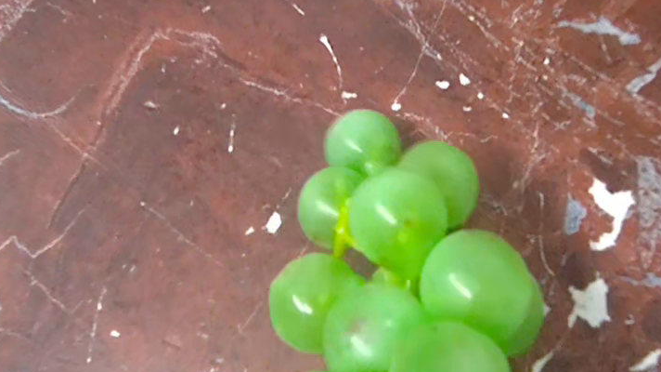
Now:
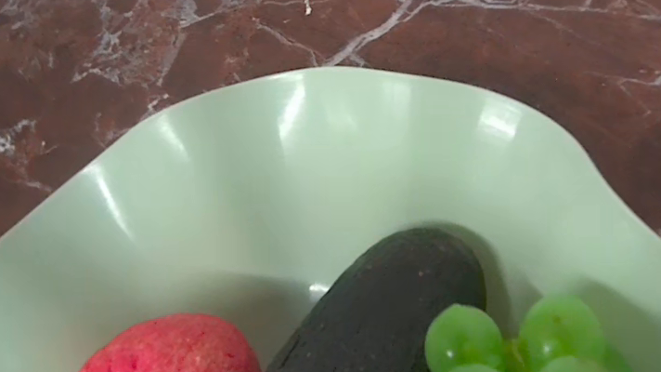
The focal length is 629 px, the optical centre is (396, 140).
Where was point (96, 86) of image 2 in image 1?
out of view
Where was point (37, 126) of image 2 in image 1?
out of view
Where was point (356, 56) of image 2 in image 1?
out of view
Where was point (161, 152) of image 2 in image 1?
out of view
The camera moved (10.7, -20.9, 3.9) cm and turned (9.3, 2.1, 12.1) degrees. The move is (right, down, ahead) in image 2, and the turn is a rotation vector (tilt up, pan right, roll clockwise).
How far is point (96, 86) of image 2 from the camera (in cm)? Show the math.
Same point in image 1: out of view, so can't triangulate
Depth ≈ 31.7 cm
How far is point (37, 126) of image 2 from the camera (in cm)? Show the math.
Same point in image 1: out of view, so can't triangulate
Depth ≈ 31.2 cm
